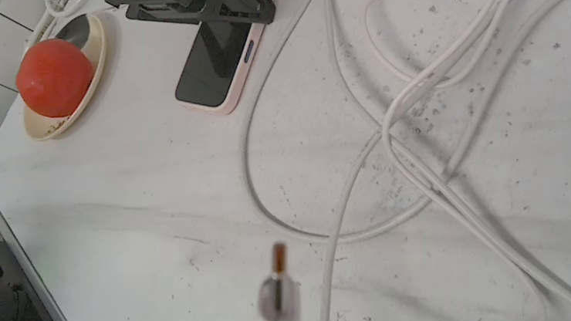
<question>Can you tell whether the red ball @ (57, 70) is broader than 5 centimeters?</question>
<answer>Yes.</answer>
